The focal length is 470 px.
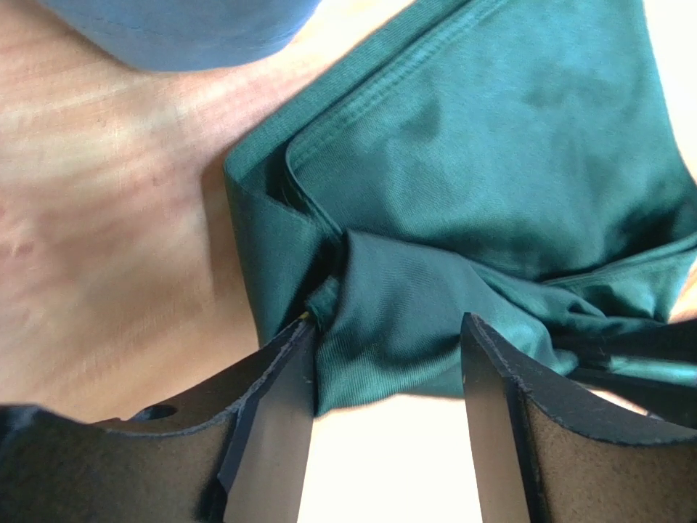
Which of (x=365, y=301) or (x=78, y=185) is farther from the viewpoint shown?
(x=365, y=301)

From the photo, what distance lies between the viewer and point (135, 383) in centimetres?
14.7

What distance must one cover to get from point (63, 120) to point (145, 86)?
0.072ft

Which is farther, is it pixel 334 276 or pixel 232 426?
pixel 334 276

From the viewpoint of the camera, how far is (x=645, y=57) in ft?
0.73

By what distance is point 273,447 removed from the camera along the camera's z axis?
0.09 meters

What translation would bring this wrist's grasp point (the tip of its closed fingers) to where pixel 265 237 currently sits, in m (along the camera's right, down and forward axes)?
(-0.039, -0.028, 0.000)

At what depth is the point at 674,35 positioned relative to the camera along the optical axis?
233 millimetres

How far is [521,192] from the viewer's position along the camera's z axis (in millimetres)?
201

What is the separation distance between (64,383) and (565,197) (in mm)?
208

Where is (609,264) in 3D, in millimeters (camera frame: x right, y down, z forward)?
(134, 2, 229)

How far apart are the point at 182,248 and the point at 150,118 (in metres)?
0.04

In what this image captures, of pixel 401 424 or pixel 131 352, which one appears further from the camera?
pixel 401 424

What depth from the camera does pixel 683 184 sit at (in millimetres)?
251

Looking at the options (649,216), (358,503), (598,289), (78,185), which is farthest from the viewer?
(649,216)

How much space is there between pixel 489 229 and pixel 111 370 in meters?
0.15

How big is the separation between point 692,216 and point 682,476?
27.6cm

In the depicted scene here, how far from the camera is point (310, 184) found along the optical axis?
160mm

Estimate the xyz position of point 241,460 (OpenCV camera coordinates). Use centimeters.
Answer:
(-1.6, 3.1, 7.4)

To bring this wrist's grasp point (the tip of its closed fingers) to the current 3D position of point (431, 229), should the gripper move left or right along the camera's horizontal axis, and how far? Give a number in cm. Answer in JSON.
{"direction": "right", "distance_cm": 1.9}

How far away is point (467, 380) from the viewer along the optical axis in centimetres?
13.5

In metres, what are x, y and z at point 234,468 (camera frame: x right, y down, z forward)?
(-0.017, 0.031, 0.071)

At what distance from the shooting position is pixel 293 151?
0.505ft

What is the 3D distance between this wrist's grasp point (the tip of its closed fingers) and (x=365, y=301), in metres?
0.01

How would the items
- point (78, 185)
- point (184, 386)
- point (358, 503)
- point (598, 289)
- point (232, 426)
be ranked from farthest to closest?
point (598, 289) → point (358, 503) → point (184, 386) → point (78, 185) → point (232, 426)

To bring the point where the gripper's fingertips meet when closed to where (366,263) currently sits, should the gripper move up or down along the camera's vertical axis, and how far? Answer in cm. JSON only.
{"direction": "up", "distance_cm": 2.0}

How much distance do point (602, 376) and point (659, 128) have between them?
0.473 ft
